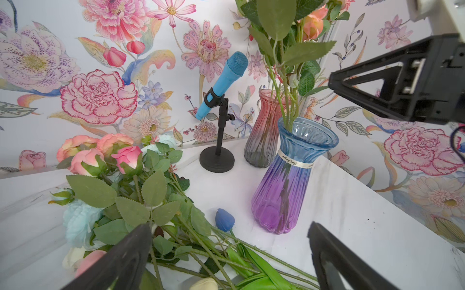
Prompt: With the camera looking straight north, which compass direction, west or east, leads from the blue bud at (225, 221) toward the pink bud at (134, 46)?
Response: west

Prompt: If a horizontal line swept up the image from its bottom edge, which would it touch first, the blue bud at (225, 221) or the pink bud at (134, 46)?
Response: the blue bud

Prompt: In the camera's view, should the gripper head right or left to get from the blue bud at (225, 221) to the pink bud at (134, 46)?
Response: left

